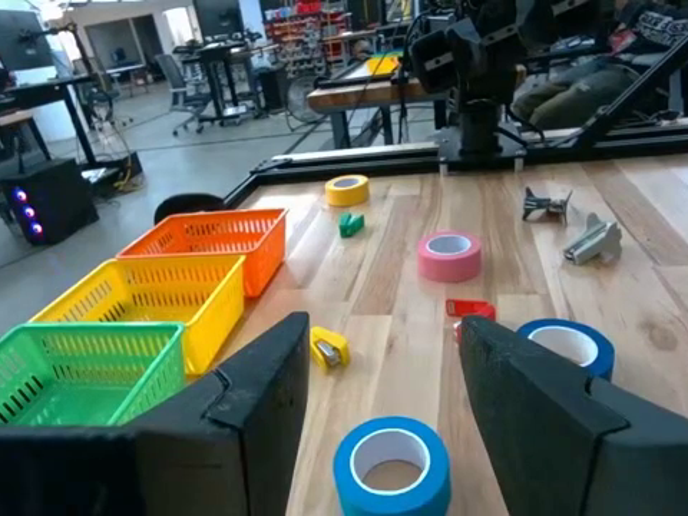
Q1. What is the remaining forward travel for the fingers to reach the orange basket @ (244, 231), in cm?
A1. 42 cm more.

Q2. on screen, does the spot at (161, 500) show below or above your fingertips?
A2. In the image, the spot at (161, 500) is below the fingertips.

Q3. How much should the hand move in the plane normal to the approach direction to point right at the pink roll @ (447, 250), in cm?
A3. Aligning the claw with the pink roll @ (447, 250) in the gripper's frame takes 9 cm to the right and 9 cm down.

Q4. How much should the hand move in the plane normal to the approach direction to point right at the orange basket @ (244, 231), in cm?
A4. The gripper should go 13 cm to the left and 9 cm down.

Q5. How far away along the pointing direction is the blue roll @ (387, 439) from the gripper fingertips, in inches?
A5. 5 in forward.

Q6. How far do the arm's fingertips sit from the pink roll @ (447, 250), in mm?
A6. Around 368 mm, I'd say.

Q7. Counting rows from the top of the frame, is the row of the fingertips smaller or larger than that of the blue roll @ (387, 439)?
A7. The row number is smaller for the fingertips.

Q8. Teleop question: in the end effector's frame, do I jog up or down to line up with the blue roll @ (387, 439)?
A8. To aim directly at the blue roll @ (387, 439), the end effector must shift, in its own frame, down.

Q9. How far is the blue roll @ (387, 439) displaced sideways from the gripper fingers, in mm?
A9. My estimate is 14 mm to the right.

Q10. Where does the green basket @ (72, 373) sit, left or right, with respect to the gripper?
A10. Left for the green basket @ (72, 373).

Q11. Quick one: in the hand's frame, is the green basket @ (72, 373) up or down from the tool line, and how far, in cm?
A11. In the tool frame, the vertical correction needed to align with the green basket @ (72, 373) is 15 cm down.

